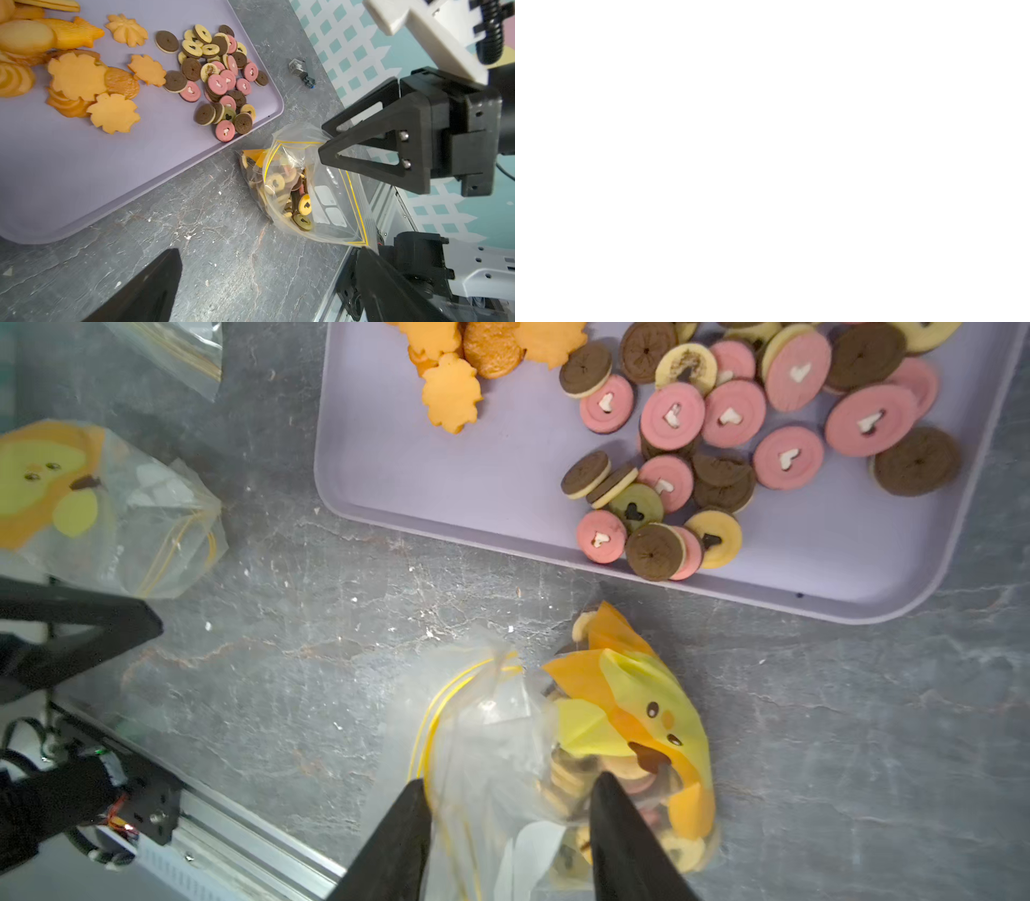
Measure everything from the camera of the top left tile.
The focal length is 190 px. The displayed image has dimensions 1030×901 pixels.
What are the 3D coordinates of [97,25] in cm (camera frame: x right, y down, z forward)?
(-19.9, -15.8, 24.3)

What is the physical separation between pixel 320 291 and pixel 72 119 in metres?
0.41

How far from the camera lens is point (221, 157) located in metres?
0.29

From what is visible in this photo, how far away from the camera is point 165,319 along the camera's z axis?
0.298 feet

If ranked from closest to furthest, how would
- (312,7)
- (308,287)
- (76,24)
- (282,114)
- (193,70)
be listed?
(76,24), (193,70), (308,287), (282,114), (312,7)

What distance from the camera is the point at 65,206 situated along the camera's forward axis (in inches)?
7.52

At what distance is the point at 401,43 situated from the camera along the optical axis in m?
0.45

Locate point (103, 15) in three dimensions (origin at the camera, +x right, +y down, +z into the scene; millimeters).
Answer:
(-197, -175, 250)

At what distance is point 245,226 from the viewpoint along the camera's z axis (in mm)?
288

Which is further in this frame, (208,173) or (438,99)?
(208,173)

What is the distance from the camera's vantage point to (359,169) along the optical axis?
0.17 m

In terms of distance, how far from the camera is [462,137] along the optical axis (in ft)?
0.37

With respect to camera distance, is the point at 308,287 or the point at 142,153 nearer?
the point at 142,153

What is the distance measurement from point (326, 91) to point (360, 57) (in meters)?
0.13

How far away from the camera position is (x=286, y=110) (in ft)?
1.35

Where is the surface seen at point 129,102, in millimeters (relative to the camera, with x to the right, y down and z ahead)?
(-145, -63, 224)

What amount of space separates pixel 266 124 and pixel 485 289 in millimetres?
386

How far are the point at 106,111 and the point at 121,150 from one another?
42 millimetres

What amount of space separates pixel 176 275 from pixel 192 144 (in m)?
0.20

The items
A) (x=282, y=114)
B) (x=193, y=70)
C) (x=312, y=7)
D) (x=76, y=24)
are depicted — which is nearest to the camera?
(x=76, y=24)

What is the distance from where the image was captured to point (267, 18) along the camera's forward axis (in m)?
0.47

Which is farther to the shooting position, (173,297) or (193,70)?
(193,70)

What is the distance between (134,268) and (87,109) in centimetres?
16.1
